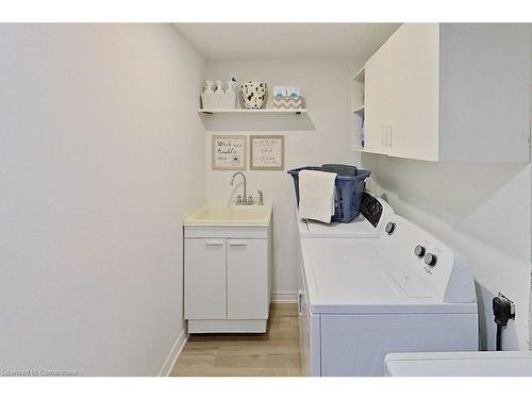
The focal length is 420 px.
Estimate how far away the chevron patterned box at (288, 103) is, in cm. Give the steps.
Endpoints: (272, 104), (303, 102)
True size ≈ 25.3 cm
Size in pixels = √((303 − 272)² + (104 − 102)²) = 31 px
Distance = focal length × true size / size in pixels = 420 × 25.3 / 31 = 342.8 cm
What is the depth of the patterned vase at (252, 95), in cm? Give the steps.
Endpoints: (253, 80), (253, 109)
True size ≈ 24.3 cm
Size in pixels = 109 − 80 = 29 px
Distance = focal length × true size / size in pixels = 420 × 24.3 / 29 = 351.9 cm
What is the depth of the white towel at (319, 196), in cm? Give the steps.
Endpoints: (317, 170), (317, 221)
True size ≈ 34.5 cm
Size in pixels = 221 − 170 = 51 px
Distance = focal length × true size / size in pixels = 420 × 34.5 / 51 = 284.1 cm
